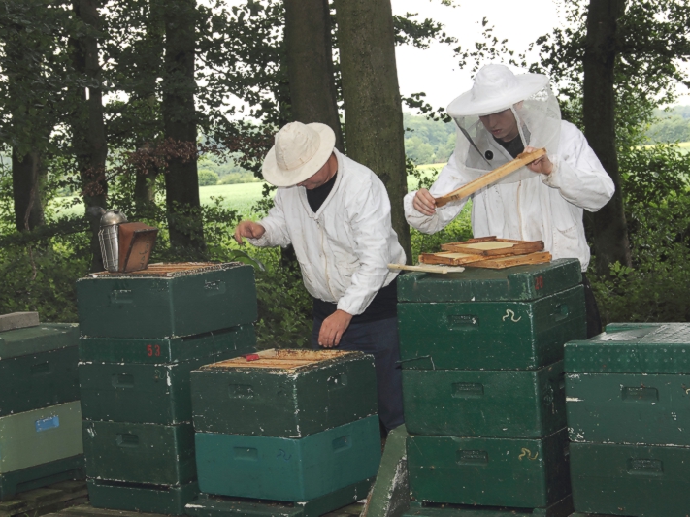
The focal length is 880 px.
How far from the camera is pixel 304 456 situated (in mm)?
3420

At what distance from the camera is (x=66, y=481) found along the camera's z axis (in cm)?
463

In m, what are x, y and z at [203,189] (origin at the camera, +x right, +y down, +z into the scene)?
(-7.26, -3.53, 44.94)

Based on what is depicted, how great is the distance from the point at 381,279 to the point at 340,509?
39.2 inches

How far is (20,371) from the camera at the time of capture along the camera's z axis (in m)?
4.35

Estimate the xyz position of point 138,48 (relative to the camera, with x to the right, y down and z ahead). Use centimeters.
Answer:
(-251, -255, 1065)

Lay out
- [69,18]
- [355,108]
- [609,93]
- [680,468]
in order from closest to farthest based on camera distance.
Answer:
[680,468]
[355,108]
[69,18]
[609,93]

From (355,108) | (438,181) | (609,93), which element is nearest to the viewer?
(438,181)

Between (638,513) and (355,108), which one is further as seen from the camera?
(355,108)

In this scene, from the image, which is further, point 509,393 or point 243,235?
point 243,235

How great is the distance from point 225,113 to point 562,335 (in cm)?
820

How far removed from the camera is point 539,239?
362 cm

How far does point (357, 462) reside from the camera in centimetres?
374

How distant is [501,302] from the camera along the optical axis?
3014 millimetres

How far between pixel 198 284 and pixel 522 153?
1.55m

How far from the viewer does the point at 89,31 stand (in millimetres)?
8101

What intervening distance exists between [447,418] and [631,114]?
13.6 metres

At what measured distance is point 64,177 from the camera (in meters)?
20.7

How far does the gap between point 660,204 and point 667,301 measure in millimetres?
5577

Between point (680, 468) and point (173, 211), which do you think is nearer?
point (680, 468)

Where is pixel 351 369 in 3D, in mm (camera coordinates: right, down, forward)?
(29, 466, 3698)

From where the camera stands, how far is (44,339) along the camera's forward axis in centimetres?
447

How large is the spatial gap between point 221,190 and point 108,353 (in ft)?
134
